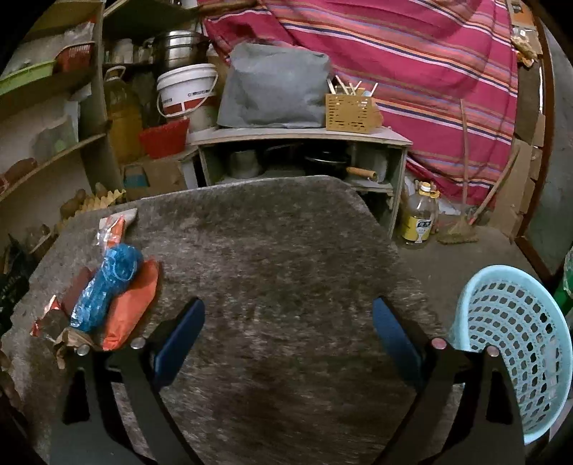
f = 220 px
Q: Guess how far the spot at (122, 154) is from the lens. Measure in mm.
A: Around 689 millimetres.
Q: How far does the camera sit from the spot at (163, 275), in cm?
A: 24.3 centimetres.
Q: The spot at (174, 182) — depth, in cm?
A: About 67.0 centimetres.
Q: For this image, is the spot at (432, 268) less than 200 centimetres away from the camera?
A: Yes.
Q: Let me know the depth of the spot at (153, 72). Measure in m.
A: 0.703 metres from the camera.
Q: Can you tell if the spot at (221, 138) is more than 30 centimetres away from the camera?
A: Yes.
